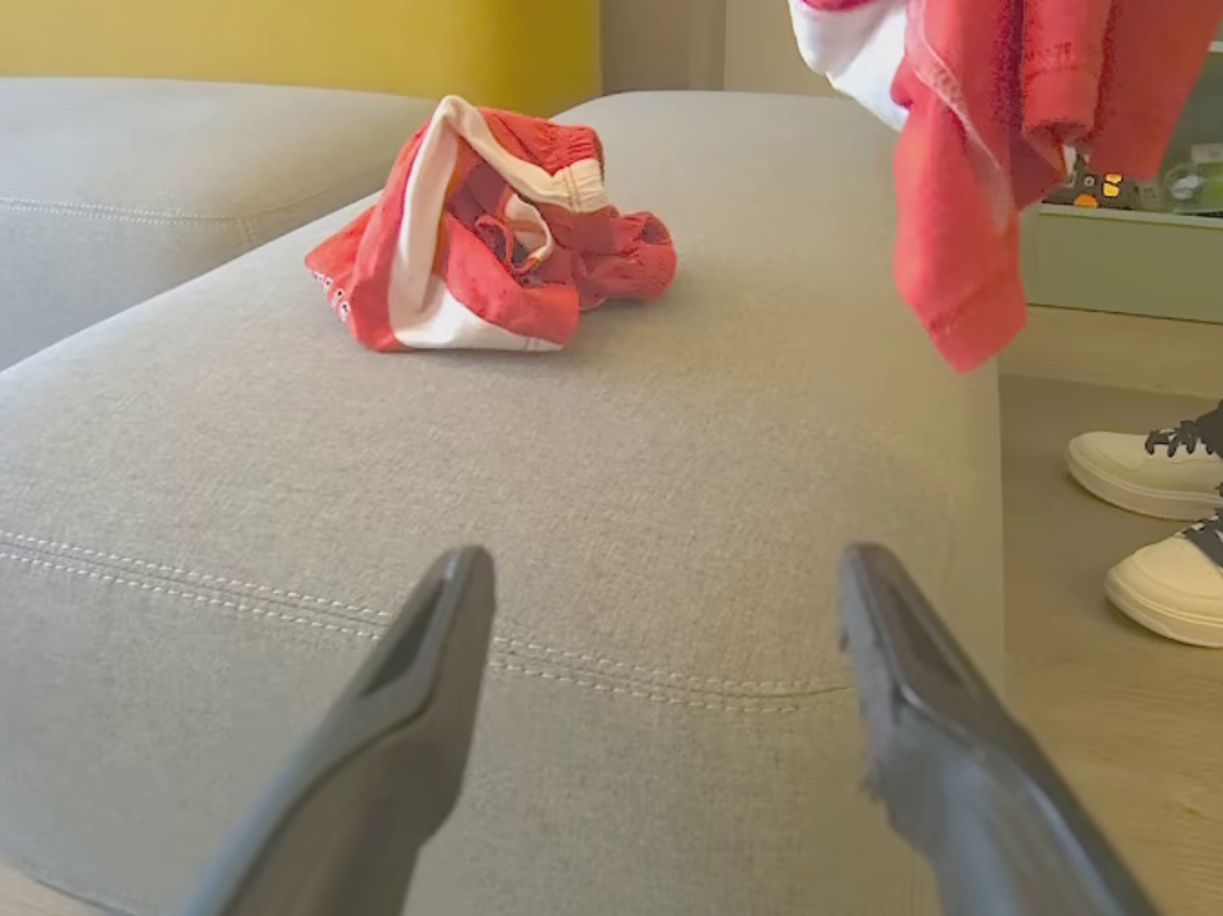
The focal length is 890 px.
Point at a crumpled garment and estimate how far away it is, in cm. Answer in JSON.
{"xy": [489, 231], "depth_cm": 43.4}
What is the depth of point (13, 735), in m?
0.40
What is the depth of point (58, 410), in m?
0.42
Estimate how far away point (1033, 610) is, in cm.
87.0
